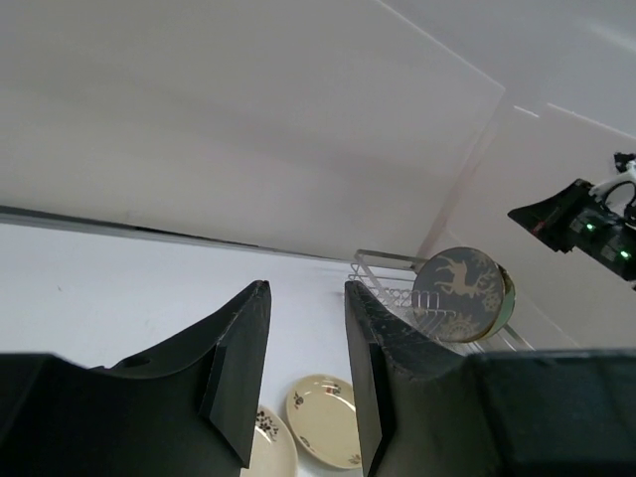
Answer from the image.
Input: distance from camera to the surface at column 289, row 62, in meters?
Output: 0.717 m
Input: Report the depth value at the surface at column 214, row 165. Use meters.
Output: 0.773 m
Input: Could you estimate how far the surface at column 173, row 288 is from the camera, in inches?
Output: 26.1 in
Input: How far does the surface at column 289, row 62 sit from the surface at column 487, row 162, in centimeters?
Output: 59.5 cm
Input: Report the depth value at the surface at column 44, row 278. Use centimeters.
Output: 56.5 cm
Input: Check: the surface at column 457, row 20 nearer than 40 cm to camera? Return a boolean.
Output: false
